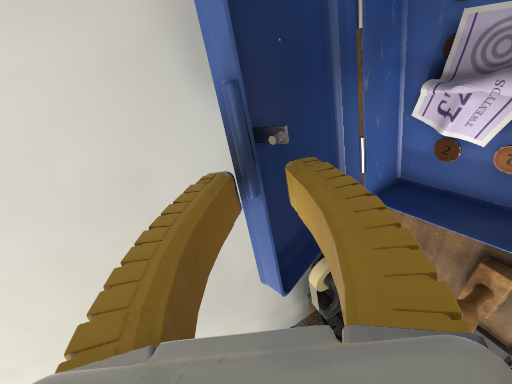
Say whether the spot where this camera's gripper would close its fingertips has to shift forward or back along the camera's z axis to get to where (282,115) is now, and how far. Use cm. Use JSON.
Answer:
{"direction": "forward", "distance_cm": 5.1}

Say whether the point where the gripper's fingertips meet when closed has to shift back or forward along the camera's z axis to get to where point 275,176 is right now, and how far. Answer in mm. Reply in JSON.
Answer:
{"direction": "forward", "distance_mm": 55}

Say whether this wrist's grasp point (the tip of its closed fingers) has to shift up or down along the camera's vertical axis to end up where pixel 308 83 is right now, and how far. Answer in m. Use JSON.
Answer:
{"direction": "up", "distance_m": 0.094}

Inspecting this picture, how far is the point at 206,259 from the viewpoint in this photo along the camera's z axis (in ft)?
0.405

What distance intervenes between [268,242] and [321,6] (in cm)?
21.2

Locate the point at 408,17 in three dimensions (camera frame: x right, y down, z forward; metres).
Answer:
(0.141, -0.162, 0.255)

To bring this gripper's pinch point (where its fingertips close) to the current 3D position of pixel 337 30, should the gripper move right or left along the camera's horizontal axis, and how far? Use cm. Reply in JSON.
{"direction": "right", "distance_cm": 7.2}

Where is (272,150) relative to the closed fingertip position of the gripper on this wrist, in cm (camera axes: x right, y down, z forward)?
(0.9, -3.0, 4.7)

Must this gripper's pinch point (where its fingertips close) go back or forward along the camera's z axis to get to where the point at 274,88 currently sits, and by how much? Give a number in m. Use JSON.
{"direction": "forward", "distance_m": 0.038}

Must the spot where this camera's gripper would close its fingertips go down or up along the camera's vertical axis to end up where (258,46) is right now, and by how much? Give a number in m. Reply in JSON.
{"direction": "up", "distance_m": 0.097}

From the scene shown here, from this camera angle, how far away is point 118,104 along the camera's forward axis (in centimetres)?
26.9

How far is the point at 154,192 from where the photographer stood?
0.336m

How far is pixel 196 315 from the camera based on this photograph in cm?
10.3

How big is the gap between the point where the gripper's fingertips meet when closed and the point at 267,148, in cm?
5.2

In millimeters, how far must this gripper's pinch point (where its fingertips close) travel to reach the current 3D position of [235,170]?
23

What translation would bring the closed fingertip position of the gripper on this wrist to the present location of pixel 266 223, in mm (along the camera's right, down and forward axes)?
(3, 23, 11)

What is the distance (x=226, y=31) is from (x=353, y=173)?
0.222 meters

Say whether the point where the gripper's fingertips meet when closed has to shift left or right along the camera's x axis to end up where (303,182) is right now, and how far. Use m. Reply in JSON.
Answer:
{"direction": "right", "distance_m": 0.019}

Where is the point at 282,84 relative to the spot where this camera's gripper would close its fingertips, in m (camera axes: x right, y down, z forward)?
(0.017, -0.082, 0.045)
